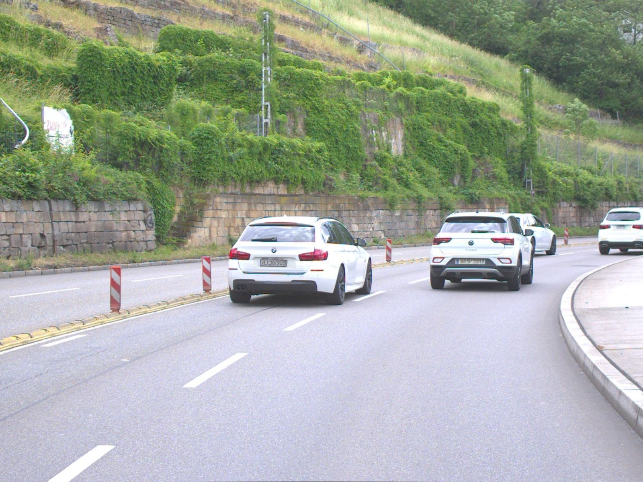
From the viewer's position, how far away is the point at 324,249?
2158 cm

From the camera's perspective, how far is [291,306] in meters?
22.5

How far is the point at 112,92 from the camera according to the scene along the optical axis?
4447 centimetres

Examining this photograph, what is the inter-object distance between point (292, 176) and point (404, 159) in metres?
12.6

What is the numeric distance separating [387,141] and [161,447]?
52611 mm

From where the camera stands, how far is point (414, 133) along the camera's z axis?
64.5 meters

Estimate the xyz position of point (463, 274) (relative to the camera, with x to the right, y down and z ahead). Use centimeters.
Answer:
(274, 64, 2664)

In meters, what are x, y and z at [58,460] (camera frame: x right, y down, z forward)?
(-1.63, 1.36, 8.55)

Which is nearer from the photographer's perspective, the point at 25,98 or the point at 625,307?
the point at 625,307

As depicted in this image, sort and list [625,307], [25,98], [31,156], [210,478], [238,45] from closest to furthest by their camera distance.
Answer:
1. [210,478]
2. [625,307]
3. [31,156]
4. [25,98]
5. [238,45]

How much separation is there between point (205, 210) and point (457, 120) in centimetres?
2729

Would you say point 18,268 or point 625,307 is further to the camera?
point 18,268

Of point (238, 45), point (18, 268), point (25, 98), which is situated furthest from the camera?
point (238, 45)

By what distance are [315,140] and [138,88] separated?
8719 mm

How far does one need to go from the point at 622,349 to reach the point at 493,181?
55.4 meters

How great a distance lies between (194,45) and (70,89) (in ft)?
53.2

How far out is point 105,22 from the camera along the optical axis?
176 ft

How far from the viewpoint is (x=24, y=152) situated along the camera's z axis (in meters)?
37.0

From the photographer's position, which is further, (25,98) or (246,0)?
(246,0)

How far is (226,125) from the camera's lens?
45.4 m

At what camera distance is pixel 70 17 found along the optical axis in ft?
167

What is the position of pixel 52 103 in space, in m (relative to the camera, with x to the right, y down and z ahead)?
(-7.15, -3.65, 36.49)

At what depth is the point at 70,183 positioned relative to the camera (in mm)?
34852
